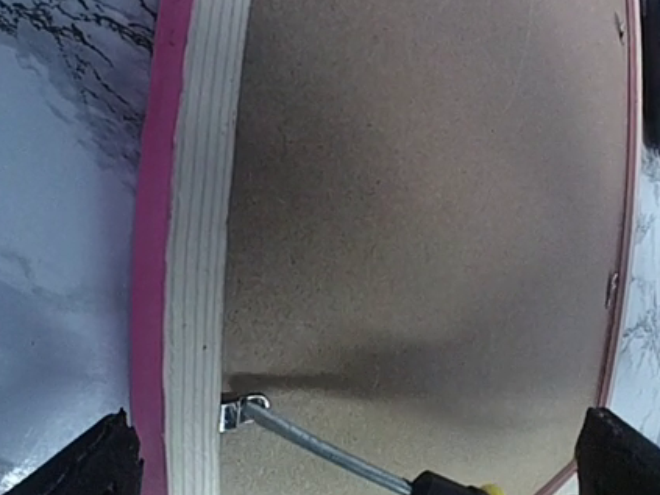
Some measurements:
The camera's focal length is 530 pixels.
### Locate the brown backing board and estimate the distance from the camera (centimeters).
(434,103), 17 cm

